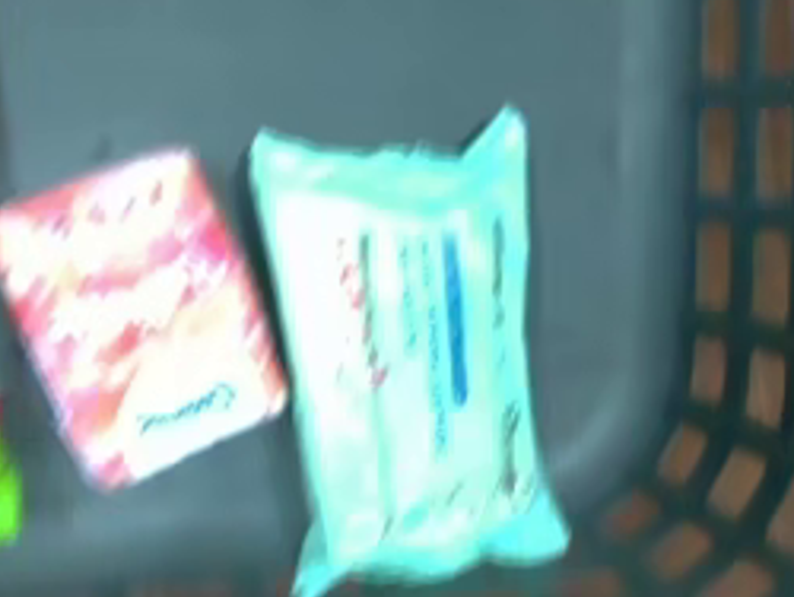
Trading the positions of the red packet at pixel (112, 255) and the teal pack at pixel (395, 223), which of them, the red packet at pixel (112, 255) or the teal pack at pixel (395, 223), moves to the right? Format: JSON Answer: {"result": "the red packet"}
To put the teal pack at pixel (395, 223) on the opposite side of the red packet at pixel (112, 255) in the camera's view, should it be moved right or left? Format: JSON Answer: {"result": "left"}
